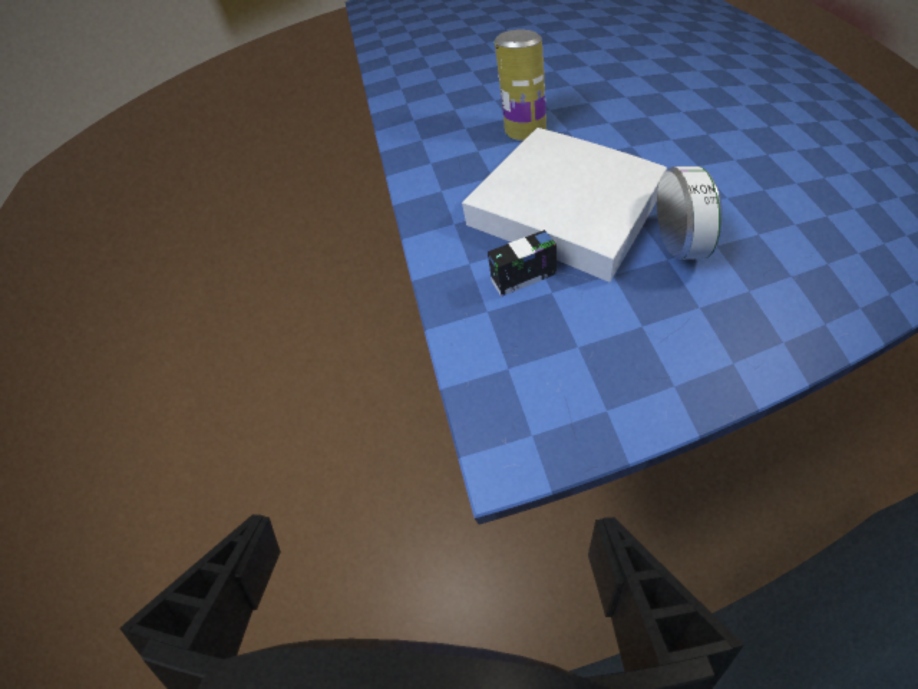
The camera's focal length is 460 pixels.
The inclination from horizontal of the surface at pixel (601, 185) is 0 degrees.
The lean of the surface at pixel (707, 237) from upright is 12 degrees.
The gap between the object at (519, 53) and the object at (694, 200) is 183 millimetres.
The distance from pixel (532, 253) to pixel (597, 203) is 96 millimetres.
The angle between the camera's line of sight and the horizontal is 56 degrees.
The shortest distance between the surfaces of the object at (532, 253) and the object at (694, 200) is 111 millimetres.
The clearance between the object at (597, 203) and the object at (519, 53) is 16 millimetres.
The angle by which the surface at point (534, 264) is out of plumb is 0 degrees.
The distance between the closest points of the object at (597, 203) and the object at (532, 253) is 5 millimetres.
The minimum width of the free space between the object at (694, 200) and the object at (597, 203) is 6 millimetres.
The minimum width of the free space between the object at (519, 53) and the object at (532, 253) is 198 millimetres.
